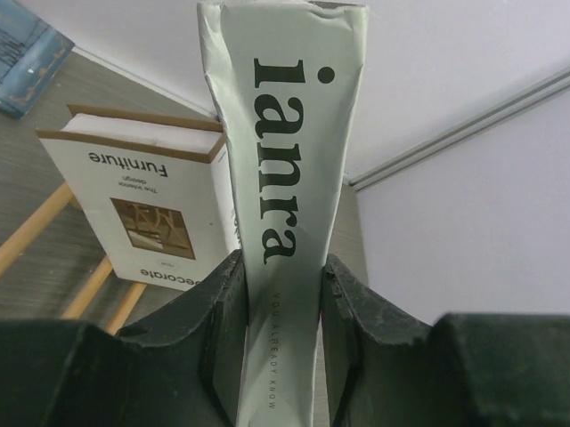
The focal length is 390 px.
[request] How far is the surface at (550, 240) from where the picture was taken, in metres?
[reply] 0.652
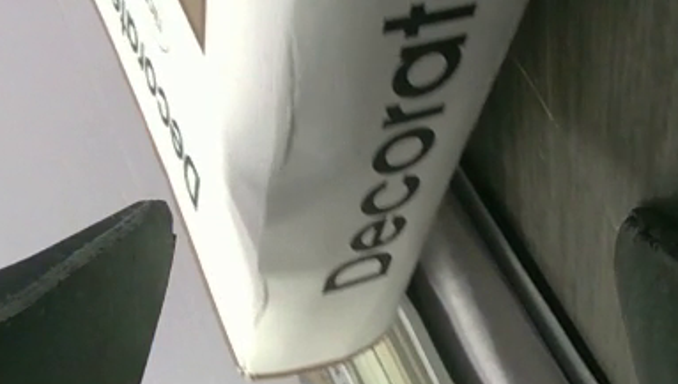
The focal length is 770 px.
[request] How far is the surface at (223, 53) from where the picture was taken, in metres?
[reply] 0.133
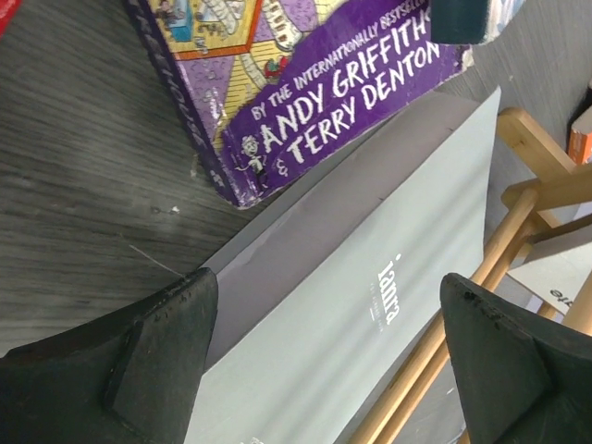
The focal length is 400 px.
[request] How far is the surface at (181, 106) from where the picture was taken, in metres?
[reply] 0.127
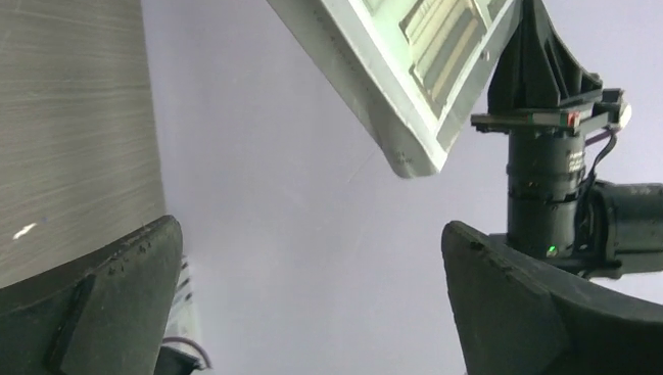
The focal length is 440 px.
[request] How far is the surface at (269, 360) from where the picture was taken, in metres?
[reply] 0.815
